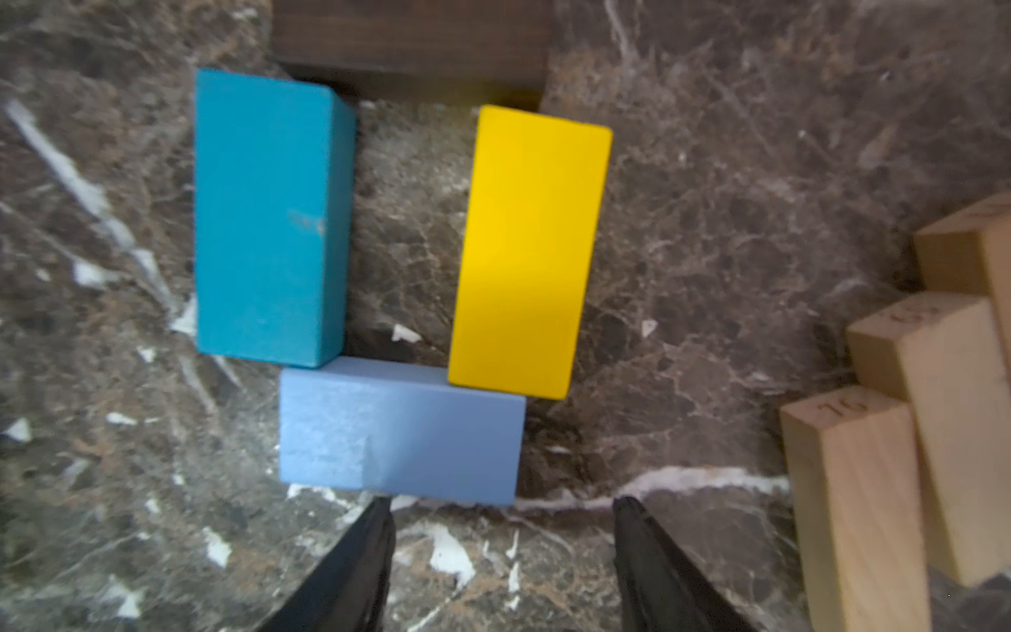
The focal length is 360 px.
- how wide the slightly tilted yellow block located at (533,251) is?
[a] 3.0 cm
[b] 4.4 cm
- a
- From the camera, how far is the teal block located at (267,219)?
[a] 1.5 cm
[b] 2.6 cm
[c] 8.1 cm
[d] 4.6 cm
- c
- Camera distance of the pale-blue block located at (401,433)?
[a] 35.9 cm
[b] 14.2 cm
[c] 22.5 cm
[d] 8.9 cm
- d
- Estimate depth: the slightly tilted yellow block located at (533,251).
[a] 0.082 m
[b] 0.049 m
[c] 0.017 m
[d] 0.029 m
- a
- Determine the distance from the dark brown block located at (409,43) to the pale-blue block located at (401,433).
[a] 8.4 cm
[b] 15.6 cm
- a
